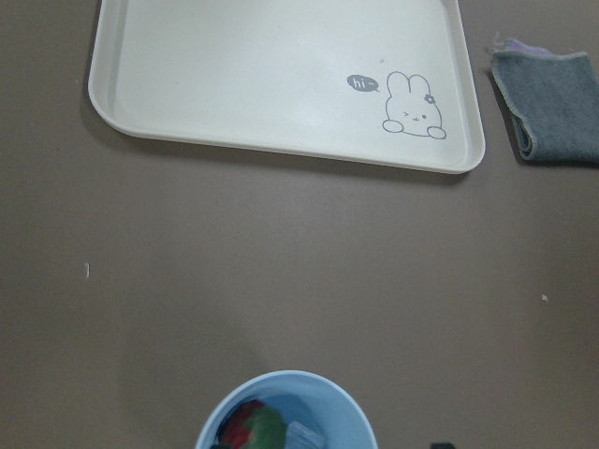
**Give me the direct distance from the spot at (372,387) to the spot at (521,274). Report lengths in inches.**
6.3 in

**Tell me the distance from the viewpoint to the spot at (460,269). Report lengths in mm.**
331 mm

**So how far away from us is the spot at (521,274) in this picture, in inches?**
13.6 in

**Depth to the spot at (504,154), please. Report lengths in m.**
0.385 m

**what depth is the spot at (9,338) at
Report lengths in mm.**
233 mm

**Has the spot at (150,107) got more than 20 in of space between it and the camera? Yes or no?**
no

